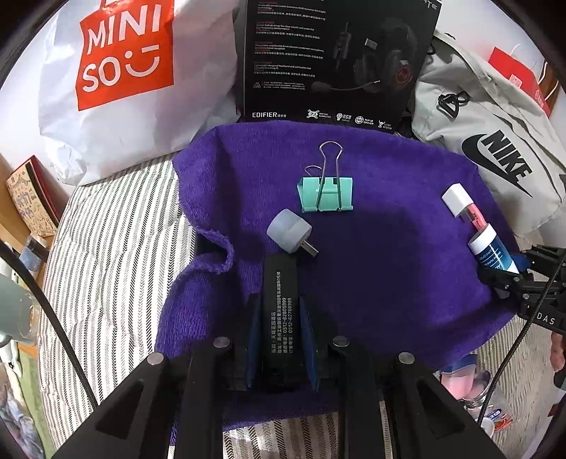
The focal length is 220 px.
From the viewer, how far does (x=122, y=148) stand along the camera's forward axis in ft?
0.474

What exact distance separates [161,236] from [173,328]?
92mm

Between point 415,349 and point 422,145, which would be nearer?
point 415,349

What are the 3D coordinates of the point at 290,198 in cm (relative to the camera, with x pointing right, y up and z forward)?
(0.9, 3.6, 16.8)

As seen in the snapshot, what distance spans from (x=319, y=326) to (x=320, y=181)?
0.105 m

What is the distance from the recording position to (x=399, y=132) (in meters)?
0.269

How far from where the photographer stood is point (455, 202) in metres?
0.174

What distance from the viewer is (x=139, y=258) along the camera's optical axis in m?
0.140

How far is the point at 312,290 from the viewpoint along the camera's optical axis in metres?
0.133

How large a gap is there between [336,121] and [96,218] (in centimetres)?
28.9

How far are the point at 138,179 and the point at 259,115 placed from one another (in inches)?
5.90

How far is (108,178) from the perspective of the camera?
0.179 metres

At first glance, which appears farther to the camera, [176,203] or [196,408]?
[176,203]

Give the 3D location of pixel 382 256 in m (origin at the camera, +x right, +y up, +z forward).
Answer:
(0.077, -0.009, 0.150)

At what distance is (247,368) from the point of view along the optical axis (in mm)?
70

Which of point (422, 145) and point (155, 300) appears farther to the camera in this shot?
point (422, 145)

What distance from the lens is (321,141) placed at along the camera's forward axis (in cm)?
18.1
